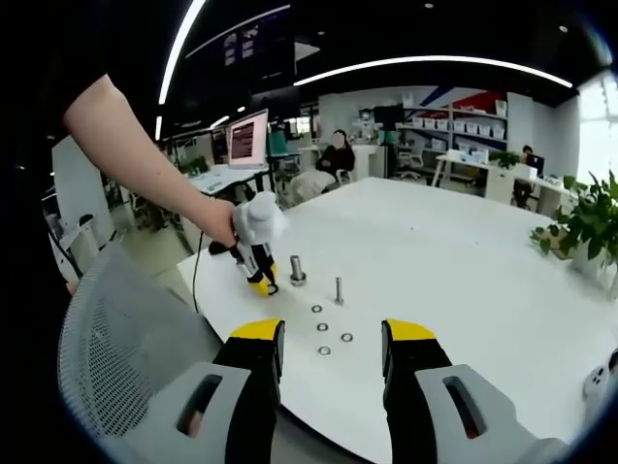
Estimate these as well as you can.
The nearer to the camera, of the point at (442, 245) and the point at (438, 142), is the point at (442, 245).
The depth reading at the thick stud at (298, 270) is 0.41 m.
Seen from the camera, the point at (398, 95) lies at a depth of 4.13 m.
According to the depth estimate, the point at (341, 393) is 0.21 m from the camera.
